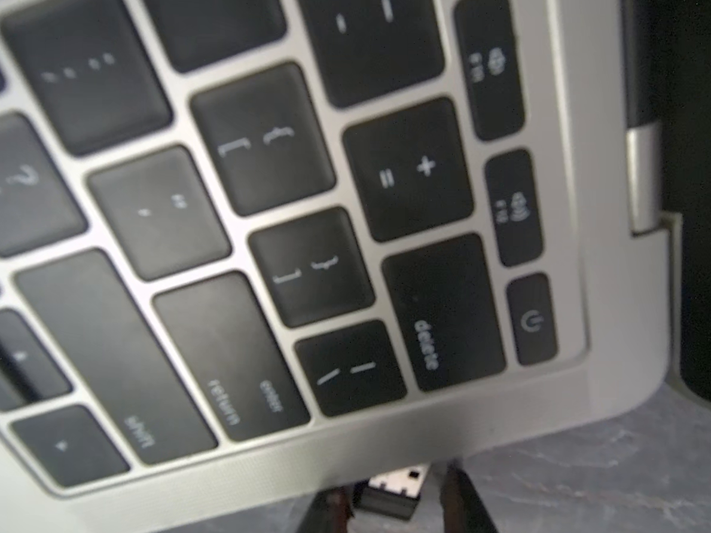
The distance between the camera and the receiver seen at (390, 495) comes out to 0.091 m.
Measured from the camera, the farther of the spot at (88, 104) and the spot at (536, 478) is the spot at (536, 478).
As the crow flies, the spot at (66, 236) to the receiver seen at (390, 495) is 0.078 m.
